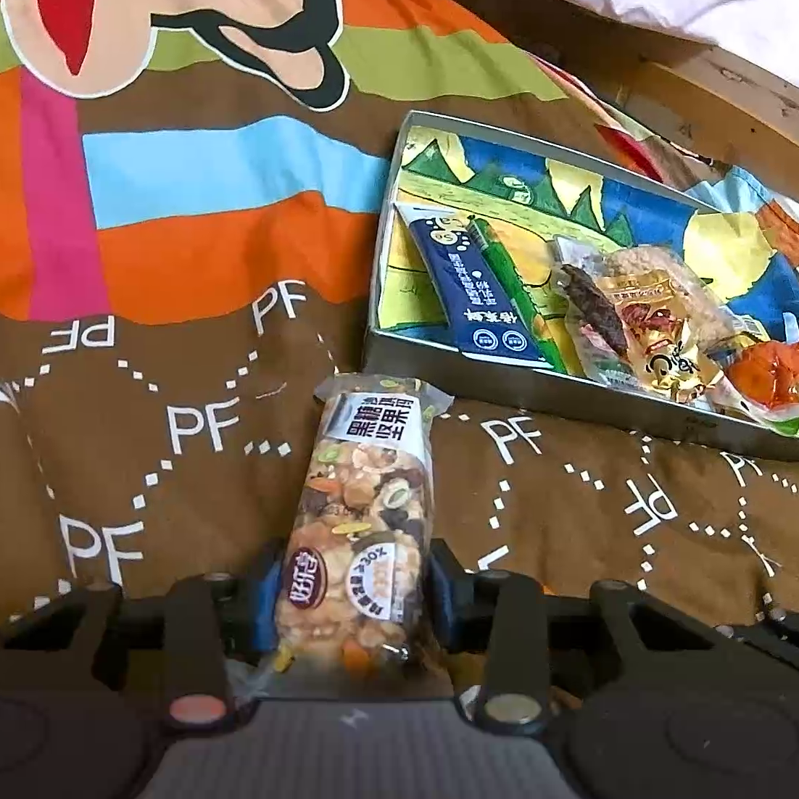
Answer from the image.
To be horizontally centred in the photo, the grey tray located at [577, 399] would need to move left.
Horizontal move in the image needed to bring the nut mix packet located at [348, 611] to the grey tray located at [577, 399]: right.
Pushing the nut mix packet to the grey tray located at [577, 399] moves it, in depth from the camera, farther
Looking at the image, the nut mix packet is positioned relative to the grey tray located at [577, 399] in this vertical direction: down.
